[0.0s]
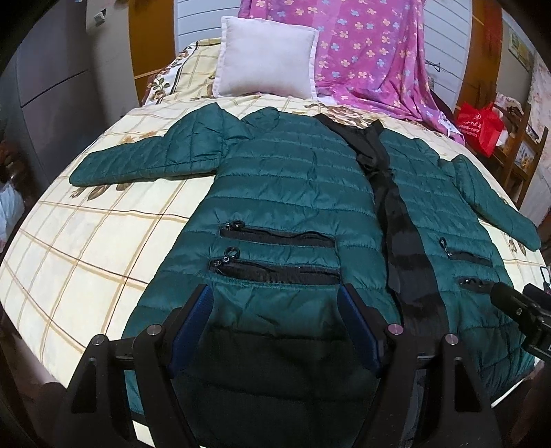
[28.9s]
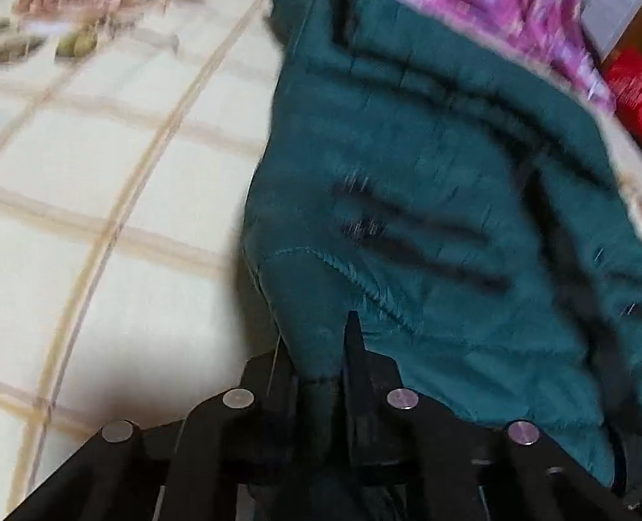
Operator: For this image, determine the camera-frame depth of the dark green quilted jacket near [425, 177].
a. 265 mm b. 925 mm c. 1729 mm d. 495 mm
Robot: a. 265 mm
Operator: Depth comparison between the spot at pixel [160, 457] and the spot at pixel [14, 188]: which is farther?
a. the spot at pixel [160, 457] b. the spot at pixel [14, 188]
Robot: b. the spot at pixel [14, 188]
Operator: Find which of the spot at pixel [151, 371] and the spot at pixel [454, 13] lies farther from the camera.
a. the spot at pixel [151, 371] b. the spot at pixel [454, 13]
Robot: b. the spot at pixel [454, 13]
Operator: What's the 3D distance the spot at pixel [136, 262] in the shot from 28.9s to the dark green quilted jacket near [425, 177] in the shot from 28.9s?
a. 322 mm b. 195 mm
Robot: b. 195 mm
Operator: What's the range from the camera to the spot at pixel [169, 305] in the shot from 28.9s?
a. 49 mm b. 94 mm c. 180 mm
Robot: c. 180 mm
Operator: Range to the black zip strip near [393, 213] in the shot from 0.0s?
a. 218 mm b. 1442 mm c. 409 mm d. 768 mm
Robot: a. 218 mm
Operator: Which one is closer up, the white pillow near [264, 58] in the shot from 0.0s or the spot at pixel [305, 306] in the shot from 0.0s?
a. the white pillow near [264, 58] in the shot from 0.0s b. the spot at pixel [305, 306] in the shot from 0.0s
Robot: b. the spot at pixel [305, 306] in the shot from 0.0s
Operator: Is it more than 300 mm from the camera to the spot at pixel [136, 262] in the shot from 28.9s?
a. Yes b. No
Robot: b. No
